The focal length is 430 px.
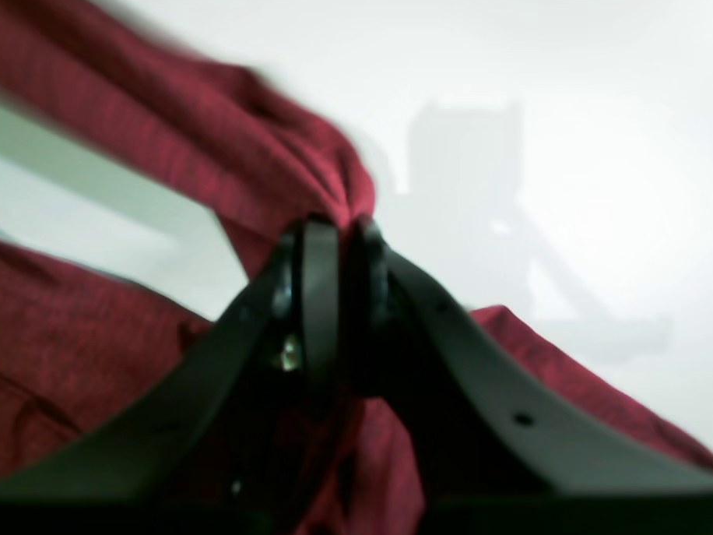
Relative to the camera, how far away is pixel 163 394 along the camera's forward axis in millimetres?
62

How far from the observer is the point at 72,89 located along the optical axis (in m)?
0.138

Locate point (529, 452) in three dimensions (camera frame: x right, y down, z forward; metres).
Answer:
(0.021, 0.022, 0.052)

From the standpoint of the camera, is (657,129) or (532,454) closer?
(532,454)

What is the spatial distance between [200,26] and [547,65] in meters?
0.127

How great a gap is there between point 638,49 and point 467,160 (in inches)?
2.86

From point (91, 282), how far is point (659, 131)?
0.211 meters

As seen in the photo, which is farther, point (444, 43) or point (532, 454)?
point (444, 43)

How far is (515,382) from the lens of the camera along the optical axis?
6.5cm

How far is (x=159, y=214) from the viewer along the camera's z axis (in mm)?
156

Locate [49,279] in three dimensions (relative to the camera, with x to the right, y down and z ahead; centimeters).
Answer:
(-11.0, 0.4, 14.7)

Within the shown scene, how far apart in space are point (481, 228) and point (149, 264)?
12.3 cm

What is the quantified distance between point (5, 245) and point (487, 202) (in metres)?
0.177

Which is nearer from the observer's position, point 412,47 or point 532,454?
point 532,454

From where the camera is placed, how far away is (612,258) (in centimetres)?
15.7

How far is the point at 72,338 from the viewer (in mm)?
145

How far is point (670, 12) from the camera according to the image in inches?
6.11

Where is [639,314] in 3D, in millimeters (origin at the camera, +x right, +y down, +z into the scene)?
(102, 17, 158)

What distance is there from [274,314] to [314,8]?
0.124m

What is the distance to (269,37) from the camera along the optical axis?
0.505 feet

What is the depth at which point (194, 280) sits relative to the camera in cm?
15.5
